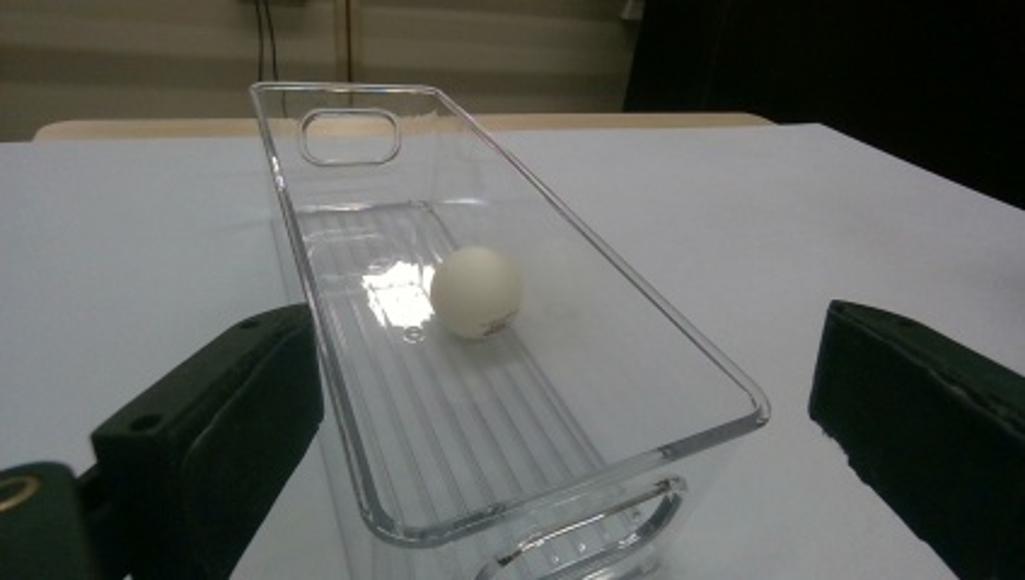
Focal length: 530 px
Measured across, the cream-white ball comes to 39 mm.
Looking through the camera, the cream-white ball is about 222 mm away.
